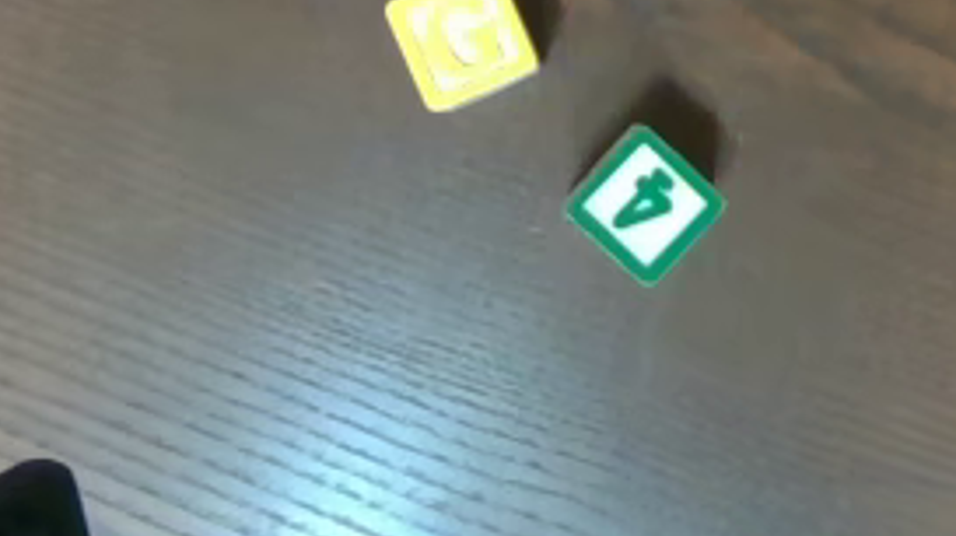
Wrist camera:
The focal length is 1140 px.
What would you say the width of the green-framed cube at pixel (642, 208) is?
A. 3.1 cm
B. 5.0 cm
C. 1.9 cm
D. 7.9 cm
A
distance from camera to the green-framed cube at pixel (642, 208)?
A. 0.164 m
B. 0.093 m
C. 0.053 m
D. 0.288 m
D
